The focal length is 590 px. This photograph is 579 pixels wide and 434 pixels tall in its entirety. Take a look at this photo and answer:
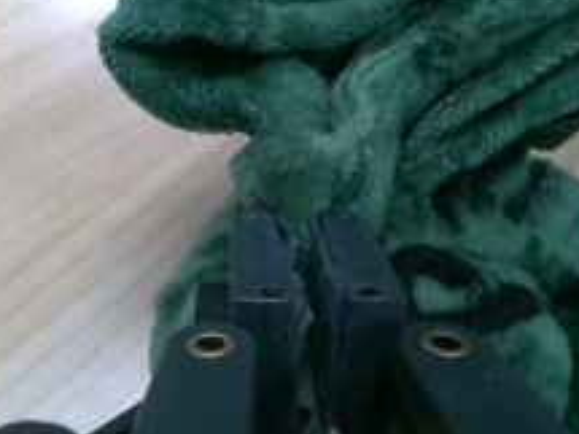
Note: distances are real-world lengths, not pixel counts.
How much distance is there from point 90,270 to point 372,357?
0.454ft

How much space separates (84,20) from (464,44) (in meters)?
0.173

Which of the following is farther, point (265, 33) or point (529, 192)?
point (529, 192)

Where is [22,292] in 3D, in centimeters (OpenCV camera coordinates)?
(-8.8, 2.5, 18.5)

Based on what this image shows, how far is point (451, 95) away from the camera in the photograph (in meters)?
0.158

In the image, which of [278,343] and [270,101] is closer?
[278,343]

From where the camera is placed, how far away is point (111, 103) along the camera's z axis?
0.229 meters

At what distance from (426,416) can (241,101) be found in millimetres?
78

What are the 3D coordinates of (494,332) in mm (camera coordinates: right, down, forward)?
(56, 32, 166)

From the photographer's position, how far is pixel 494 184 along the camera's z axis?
0.618ft

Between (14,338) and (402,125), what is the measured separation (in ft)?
0.436

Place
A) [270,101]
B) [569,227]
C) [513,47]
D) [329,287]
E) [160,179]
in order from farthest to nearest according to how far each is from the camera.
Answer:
[160,179], [569,227], [513,47], [270,101], [329,287]

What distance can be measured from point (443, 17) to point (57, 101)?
152mm

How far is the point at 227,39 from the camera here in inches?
4.56

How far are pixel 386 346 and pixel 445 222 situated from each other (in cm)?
11.3

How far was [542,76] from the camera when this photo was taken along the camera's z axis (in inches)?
6.26

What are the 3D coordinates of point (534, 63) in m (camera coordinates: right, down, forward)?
(0.061, -0.039, 0.153)

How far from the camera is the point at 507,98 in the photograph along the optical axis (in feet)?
0.526

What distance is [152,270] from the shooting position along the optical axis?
7.72 inches

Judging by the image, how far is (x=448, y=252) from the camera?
0.178 meters

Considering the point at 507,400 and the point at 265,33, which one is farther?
the point at 265,33

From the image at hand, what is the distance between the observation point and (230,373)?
0.065 meters

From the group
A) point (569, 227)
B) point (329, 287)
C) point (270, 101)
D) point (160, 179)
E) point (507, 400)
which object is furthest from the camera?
point (160, 179)
